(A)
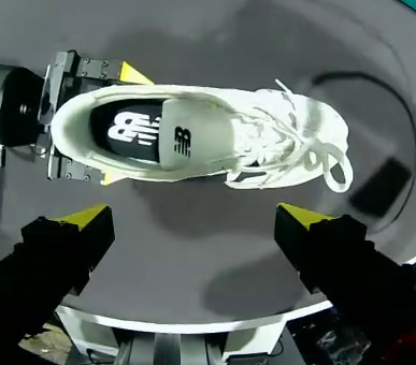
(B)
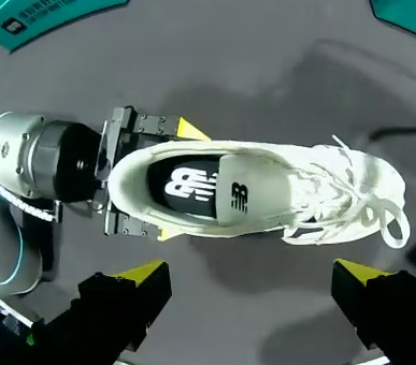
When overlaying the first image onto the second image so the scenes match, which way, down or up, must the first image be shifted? down
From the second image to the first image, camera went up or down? down
